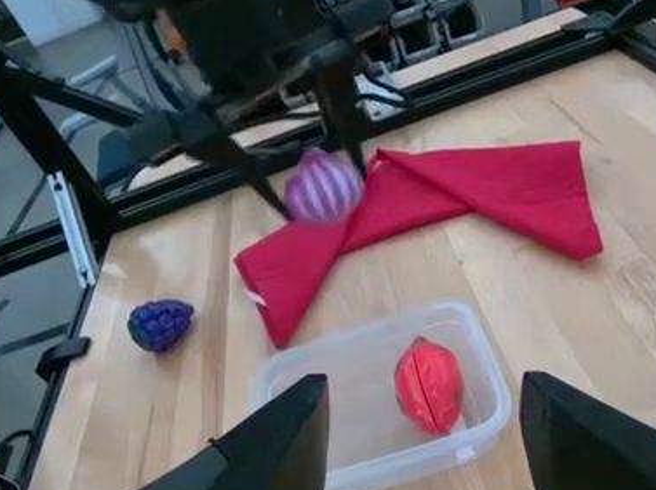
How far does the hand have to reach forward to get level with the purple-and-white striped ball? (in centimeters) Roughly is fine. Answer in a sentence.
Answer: Ignoring sideways offset, the purple-and-white striped ball is ahead of the fingertips along the gripper's pointing direction by 26 centimetres.
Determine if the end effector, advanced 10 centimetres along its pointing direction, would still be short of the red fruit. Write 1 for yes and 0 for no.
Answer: 1
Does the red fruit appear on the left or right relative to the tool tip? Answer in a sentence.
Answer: Compared with the jaws, the red fruit is off to the right.
